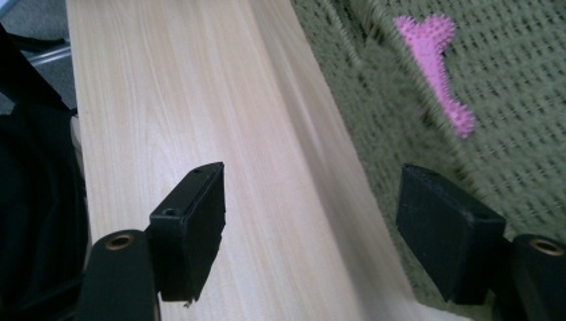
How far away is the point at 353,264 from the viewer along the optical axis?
0.719 feet

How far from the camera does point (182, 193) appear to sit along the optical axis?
0.259 feet

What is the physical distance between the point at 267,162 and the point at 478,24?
244mm

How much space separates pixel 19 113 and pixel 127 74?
197mm

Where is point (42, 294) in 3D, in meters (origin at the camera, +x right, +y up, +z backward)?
(-0.223, -0.125, -0.267)

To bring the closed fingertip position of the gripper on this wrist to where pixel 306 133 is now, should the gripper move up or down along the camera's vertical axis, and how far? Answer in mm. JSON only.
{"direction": "up", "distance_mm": 30}

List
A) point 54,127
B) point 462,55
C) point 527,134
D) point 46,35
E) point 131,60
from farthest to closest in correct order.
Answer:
point 46,35
point 54,127
point 131,60
point 462,55
point 527,134

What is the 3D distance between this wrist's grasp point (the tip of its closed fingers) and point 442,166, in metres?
0.062

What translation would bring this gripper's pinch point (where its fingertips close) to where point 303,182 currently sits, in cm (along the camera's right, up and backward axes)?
(0.9, -1.2, -13.1)

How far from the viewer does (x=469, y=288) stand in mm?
70

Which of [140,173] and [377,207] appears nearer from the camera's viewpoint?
[377,207]

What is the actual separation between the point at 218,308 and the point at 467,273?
0.634 feet

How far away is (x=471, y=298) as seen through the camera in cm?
7.1

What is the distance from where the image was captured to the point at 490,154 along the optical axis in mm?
235

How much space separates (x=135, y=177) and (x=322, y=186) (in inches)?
6.48

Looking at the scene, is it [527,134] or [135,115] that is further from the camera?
[135,115]

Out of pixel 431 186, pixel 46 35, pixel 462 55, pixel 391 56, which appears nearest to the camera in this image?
pixel 431 186

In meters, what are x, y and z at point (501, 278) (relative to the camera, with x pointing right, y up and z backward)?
(0.050, -0.027, -0.066)

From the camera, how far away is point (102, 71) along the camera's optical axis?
0.299 metres

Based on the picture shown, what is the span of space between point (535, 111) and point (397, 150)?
0.169 meters

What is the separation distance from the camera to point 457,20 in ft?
0.922

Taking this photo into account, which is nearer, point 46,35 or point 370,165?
point 370,165

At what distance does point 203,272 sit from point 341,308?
0.540ft

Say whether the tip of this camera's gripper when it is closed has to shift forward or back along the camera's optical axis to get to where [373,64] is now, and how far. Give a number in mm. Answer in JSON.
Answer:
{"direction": "forward", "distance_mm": 56}

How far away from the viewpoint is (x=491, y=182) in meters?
0.226

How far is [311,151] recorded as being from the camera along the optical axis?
25.1 centimetres

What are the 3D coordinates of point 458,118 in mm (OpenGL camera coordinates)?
(131, 31, -214)
